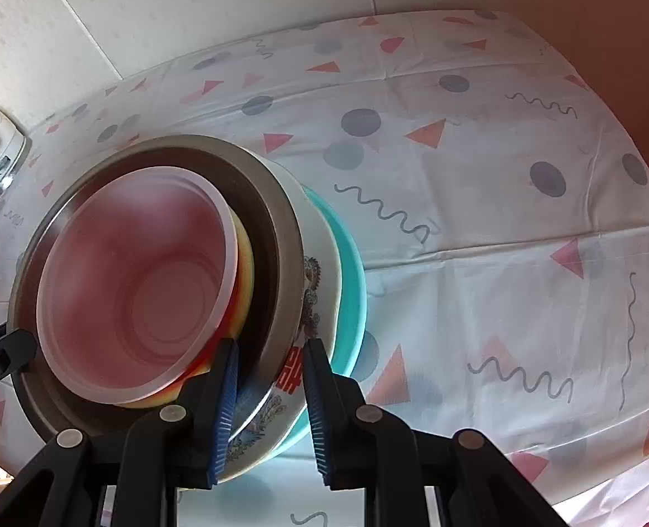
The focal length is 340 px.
How much extra distance from the camera does the spot at pixel column 244, row 64 have compared with the teal bowl seen at column 353, row 270?
roughly 14.7 cm

Give a pixel on the white plate, and its distance along the optical axis in centimetres.
column 316, row 253, 15.2 cm

